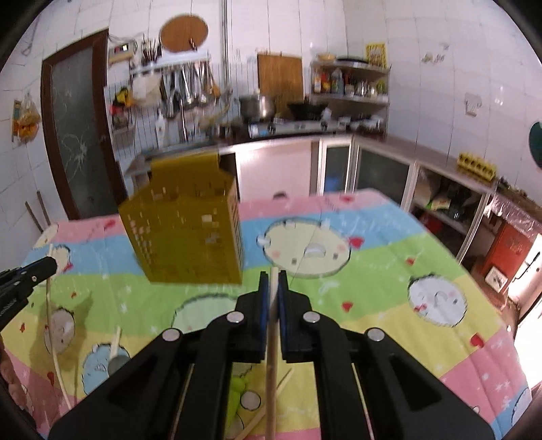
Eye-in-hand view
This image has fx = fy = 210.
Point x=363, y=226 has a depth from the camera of 14.3 inches.
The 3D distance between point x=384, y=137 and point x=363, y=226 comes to 59.5 inches.
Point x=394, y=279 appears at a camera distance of 9.9 inches.
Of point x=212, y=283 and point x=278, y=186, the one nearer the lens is point x=212, y=283.
